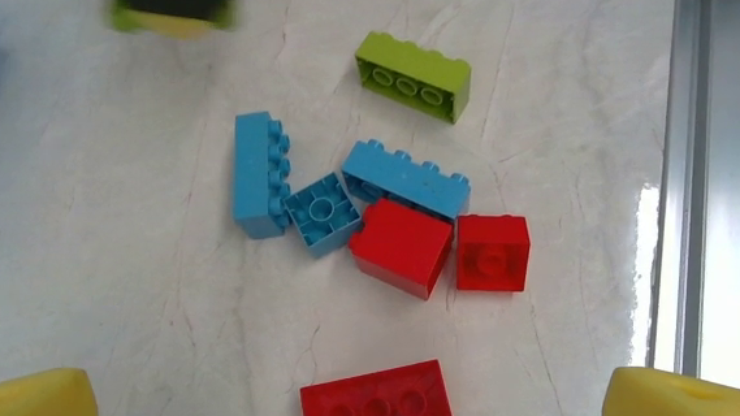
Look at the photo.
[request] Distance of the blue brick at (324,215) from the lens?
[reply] 10.8 inches
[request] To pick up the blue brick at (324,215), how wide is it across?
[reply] 1.3 inches
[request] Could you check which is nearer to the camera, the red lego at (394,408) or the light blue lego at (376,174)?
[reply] The red lego
